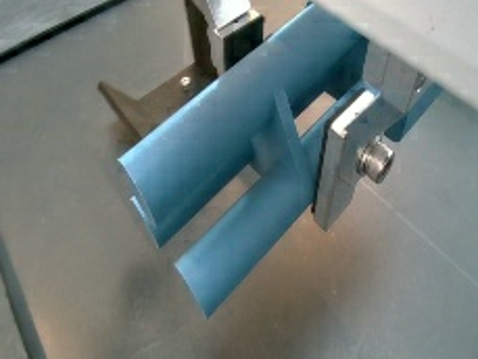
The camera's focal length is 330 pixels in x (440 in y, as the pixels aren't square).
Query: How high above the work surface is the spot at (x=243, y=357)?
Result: Its height is 0.0 inches.
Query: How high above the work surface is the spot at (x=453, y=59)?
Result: It's 6.7 inches up.
